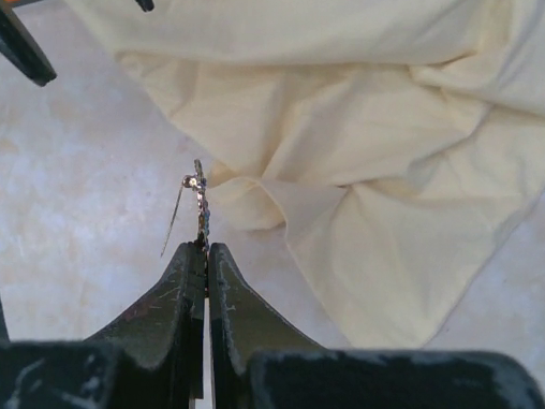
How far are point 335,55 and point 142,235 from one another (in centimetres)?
19.2

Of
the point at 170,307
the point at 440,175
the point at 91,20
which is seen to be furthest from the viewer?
the point at 440,175

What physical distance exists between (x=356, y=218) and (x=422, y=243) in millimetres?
50

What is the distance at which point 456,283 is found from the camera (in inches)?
13.95

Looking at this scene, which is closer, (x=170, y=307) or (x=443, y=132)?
(x=170, y=307)

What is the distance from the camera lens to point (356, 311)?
350mm

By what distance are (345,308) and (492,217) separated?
12.6cm

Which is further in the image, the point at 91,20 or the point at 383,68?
the point at 383,68

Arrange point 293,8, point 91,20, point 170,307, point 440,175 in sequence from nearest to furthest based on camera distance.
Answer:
point 170,307 < point 91,20 < point 293,8 < point 440,175

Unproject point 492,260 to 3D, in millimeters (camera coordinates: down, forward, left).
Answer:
(40, 358, -159)

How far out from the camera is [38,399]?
30 mm

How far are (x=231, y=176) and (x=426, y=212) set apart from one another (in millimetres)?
145

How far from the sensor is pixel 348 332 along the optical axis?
1.144 feet

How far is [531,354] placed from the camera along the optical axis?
35.7cm

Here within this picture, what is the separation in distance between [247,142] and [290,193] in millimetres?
55

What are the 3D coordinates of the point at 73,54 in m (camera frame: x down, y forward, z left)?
(-0.119, 0.349, 0.158)

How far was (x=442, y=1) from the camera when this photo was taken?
35.5 centimetres

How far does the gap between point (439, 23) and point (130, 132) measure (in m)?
0.245

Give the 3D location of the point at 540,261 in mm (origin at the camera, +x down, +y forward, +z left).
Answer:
(41, 359, -192)

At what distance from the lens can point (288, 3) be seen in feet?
1.102

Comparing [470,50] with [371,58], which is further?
[470,50]

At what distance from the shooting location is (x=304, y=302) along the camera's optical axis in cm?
35.1

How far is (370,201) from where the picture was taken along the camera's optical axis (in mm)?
344
